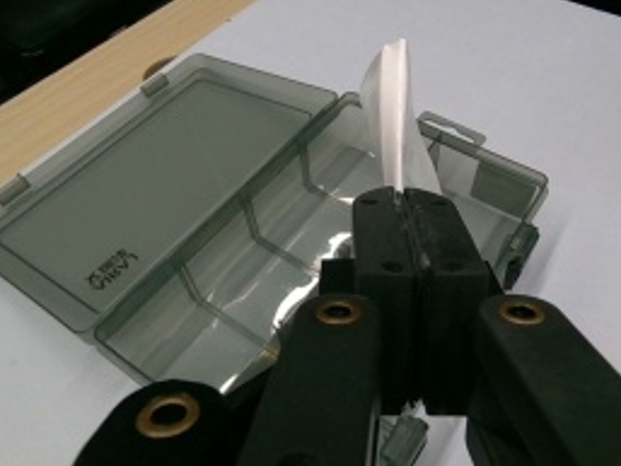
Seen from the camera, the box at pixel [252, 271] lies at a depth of 290 mm.
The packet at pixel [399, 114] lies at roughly 114 mm from the camera.
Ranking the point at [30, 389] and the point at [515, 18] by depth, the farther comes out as the point at [515, 18].
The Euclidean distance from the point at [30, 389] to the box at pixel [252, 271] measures 118 mm.
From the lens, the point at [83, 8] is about 920 mm away.
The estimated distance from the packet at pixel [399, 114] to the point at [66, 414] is 221 mm.
